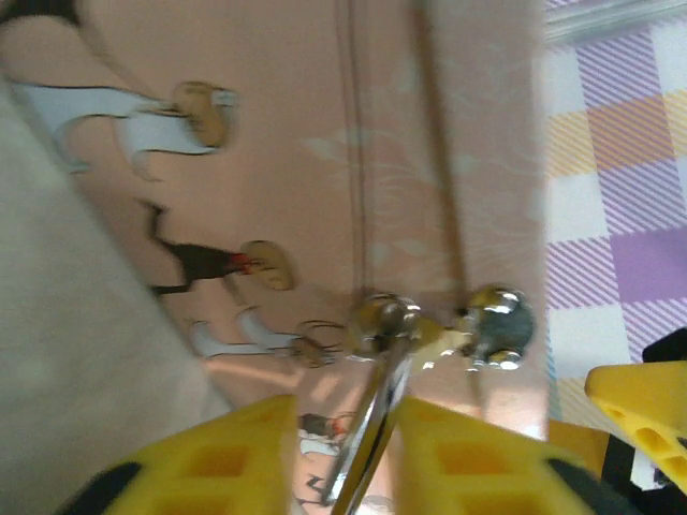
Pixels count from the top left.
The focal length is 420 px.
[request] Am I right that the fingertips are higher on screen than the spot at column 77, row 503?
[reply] Yes.
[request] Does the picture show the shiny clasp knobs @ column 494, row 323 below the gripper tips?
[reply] No.
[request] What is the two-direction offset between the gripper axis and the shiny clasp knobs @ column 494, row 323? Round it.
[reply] Needs 3 centimetres to the right and 3 centimetres up to point at the shiny clasp knobs @ column 494, row 323.
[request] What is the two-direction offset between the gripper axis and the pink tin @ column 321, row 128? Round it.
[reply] Needs 0 centimetres to the left and 6 centimetres up to point at the pink tin @ column 321, row 128.
